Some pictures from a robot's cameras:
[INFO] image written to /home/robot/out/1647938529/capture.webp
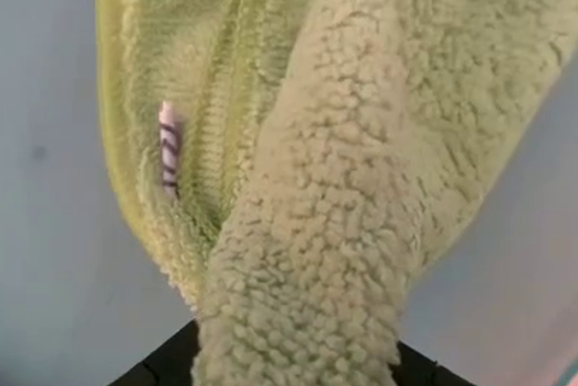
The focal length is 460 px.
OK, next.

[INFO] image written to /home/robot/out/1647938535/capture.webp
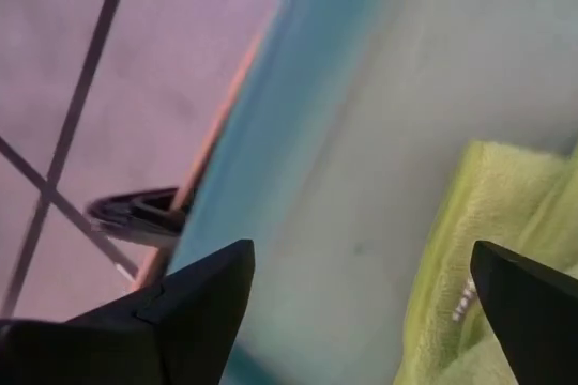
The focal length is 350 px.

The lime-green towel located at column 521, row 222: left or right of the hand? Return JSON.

{"value": "right"}

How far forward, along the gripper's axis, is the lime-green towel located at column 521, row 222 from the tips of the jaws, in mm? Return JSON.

{"value_mm": 24}

